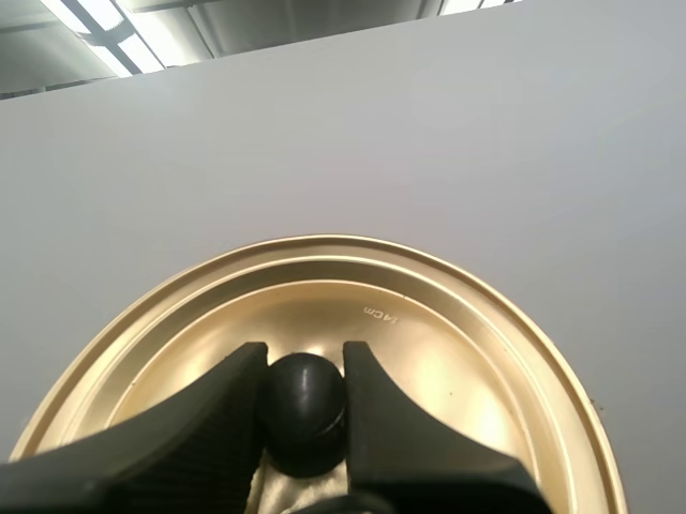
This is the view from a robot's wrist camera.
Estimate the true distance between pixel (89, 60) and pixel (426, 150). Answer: Somewhere around 2254 millimetres.
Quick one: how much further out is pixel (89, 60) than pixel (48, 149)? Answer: 1605 millimetres farther.
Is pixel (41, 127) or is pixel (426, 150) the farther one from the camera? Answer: pixel (41, 127)
